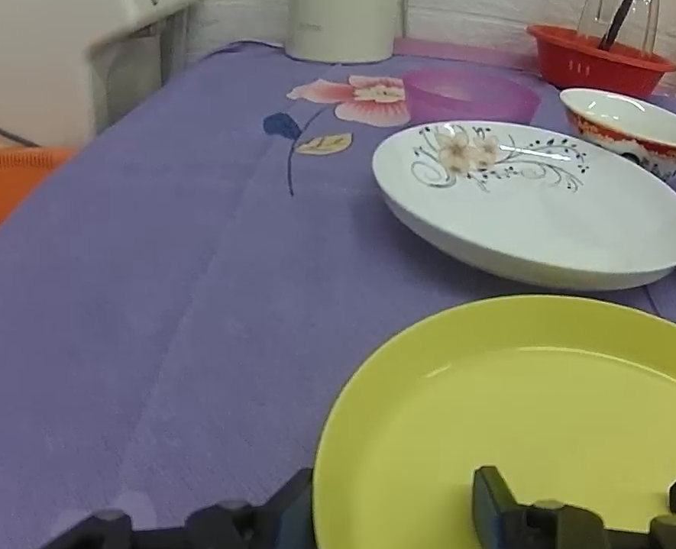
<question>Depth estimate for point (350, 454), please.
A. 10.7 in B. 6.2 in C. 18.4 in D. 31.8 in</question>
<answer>B</answer>
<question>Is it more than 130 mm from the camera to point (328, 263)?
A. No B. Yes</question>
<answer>B</answer>
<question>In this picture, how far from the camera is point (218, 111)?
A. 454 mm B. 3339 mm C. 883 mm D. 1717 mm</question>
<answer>A</answer>
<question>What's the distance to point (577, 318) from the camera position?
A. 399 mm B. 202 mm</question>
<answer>B</answer>
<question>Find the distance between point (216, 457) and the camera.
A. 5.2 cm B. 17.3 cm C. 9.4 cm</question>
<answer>B</answer>
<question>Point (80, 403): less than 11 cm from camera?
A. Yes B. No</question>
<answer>B</answer>
